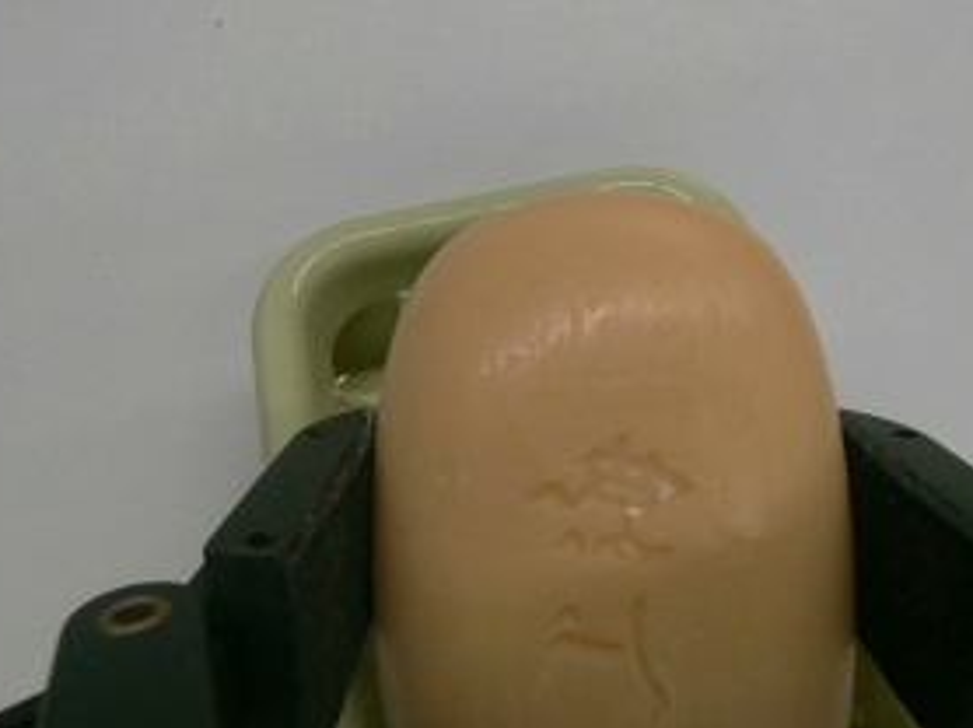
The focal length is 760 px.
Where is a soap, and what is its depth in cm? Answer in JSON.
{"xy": [617, 638], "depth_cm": 7.4}
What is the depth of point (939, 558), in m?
0.07
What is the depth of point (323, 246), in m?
0.13
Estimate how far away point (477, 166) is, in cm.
17.3
